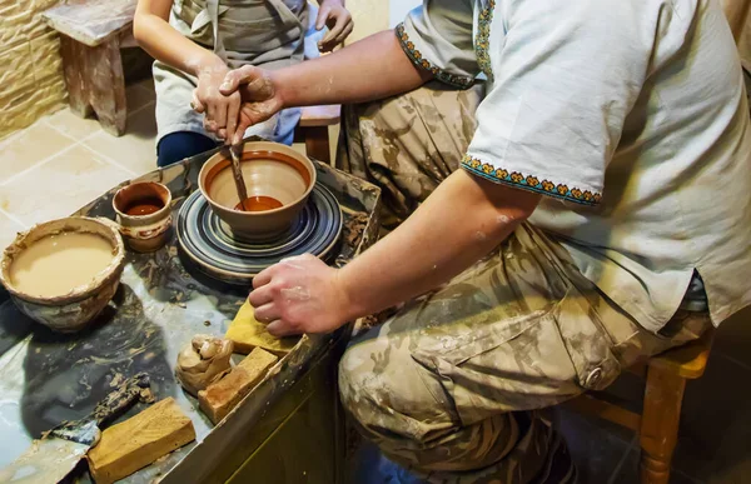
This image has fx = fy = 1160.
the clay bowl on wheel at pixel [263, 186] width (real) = 16.3 cm
